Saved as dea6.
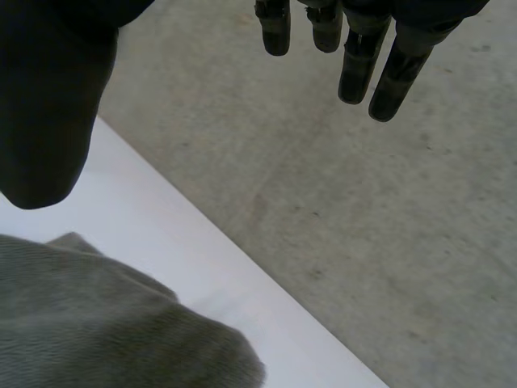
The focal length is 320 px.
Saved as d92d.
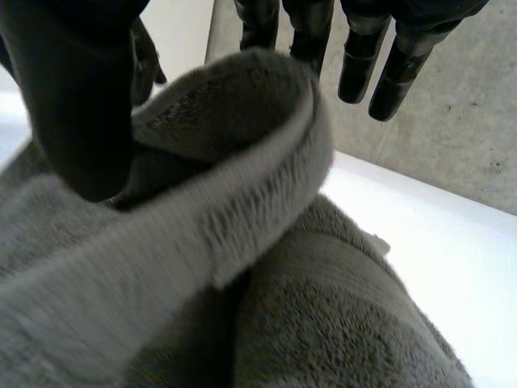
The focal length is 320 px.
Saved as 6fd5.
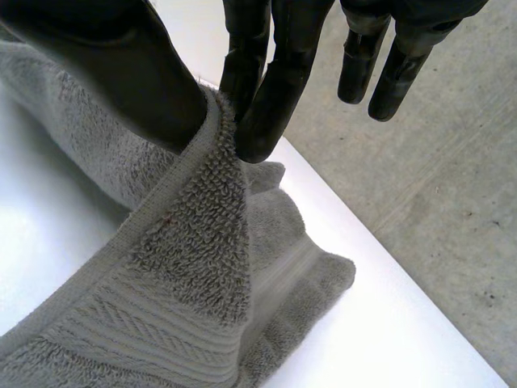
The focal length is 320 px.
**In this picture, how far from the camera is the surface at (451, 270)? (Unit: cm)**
Approximately 54.7 centimeters.

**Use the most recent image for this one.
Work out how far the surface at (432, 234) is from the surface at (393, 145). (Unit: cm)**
It comes to 19.5 centimeters.

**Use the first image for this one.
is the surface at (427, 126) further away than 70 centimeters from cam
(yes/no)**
no

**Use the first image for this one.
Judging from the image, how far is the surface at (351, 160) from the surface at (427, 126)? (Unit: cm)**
Approximately 14.3 centimeters.

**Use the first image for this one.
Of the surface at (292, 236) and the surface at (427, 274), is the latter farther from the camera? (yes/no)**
no

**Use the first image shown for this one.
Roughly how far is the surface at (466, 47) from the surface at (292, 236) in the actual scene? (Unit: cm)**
46.3 centimeters

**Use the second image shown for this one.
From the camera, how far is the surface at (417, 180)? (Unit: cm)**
Looks like 65.7 centimeters.

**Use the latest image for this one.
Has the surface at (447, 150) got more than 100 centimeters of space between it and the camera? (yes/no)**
no

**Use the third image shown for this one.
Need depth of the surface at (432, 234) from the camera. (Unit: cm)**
About 57.7 centimeters from the camera.

